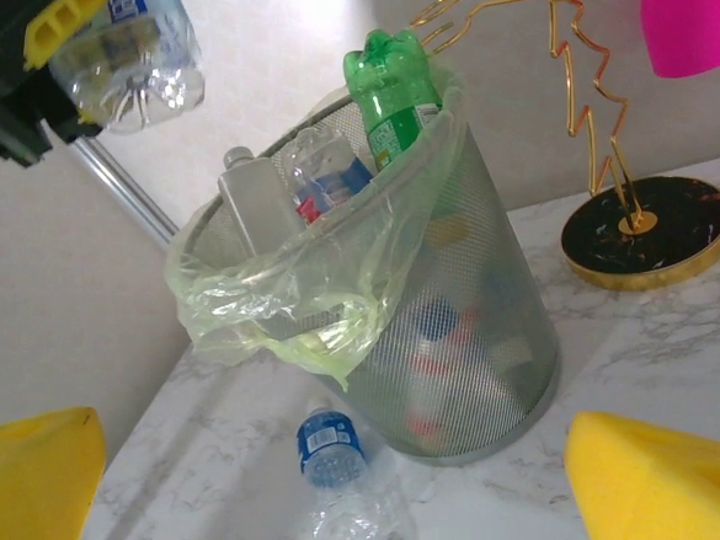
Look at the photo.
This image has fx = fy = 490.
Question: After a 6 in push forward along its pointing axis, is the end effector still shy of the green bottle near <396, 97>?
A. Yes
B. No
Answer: A. Yes

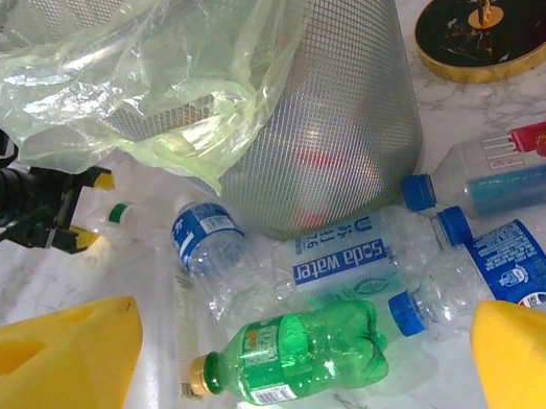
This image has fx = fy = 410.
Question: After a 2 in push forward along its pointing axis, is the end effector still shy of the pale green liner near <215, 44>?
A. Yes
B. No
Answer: A. Yes

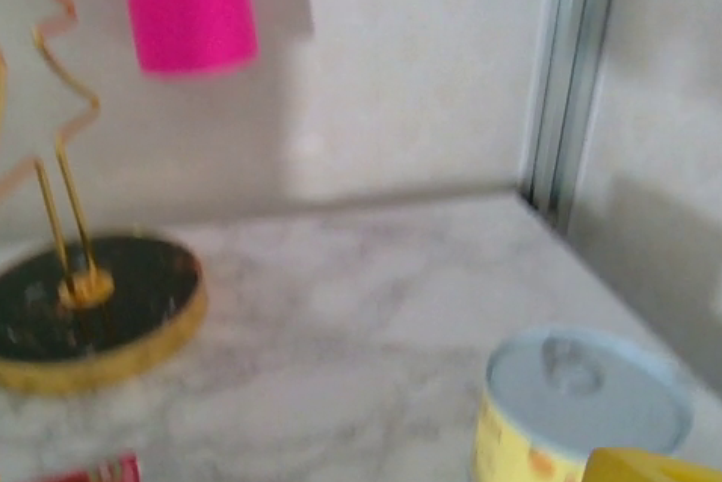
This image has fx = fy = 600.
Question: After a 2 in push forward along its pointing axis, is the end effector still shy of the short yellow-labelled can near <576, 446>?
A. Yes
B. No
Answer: A. Yes

